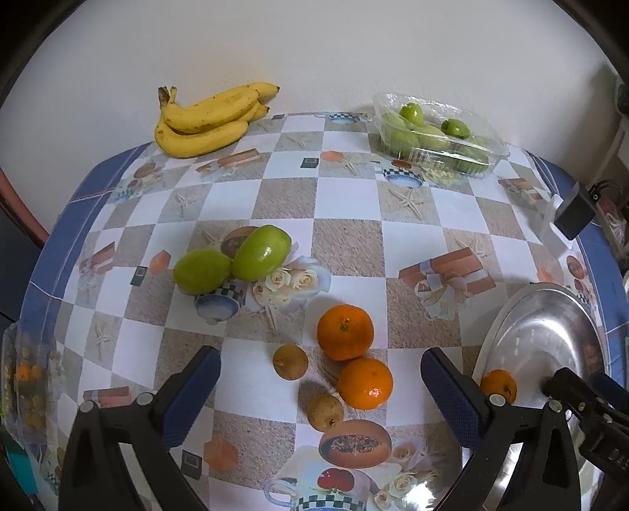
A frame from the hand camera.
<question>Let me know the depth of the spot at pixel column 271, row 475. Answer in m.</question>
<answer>About 0.129 metres from the camera.</answer>
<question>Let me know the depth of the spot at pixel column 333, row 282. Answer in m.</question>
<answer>About 0.200 metres from the camera.</answer>
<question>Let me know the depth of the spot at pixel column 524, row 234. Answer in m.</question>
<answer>About 0.217 metres from the camera.</answer>
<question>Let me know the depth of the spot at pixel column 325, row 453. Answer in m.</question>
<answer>About 0.139 metres from the camera.</answer>
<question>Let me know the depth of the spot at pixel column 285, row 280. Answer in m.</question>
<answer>About 0.204 metres from the camera.</answer>
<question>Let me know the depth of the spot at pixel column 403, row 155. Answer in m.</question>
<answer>About 0.267 metres from the camera.</answer>
